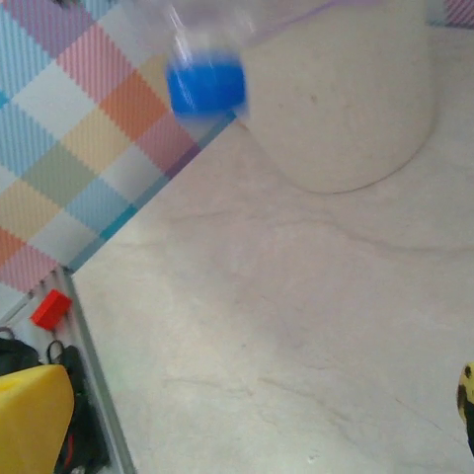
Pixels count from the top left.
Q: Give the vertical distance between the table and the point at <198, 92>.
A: It's 30.6 cm up.
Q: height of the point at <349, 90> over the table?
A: It's 14.8 cm up.
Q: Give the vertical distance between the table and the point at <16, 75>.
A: It's 26.7 cm up.
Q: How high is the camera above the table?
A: The camera is at 36.6 cm.
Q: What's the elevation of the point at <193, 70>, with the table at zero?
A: Its height is 31.2 cm.
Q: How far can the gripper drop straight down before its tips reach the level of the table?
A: The drop is 28.2 cm.
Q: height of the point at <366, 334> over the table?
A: It's 0.0 cm up.
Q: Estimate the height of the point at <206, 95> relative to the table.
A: Its height is 30.4 cm.
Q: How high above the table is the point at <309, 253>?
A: Its height is 0.0 cm.
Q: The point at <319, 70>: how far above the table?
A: It's 18.4 cm up.
